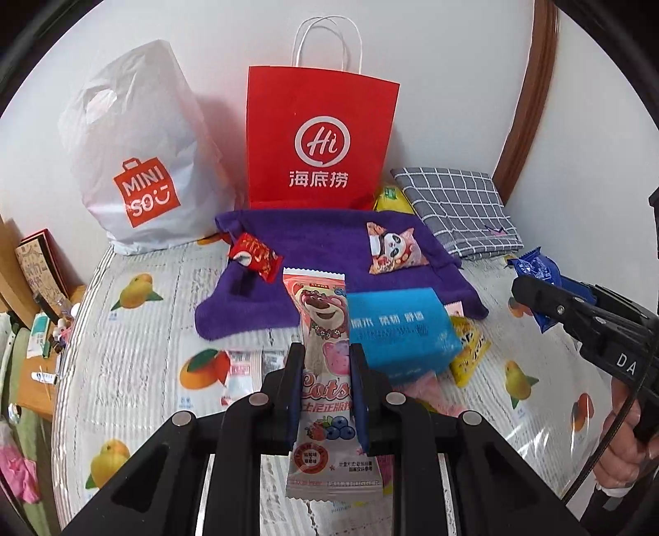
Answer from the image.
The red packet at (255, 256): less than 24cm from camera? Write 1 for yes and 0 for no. 0
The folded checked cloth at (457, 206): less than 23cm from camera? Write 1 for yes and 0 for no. 0
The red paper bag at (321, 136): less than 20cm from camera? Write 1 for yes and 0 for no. 0
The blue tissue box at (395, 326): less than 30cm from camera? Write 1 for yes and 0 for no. 1
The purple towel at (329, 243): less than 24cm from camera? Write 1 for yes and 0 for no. 0
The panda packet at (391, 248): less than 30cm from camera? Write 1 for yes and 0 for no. 0
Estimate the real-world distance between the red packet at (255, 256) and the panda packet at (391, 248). 19.1cm
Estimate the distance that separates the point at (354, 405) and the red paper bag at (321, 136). 36.0cm
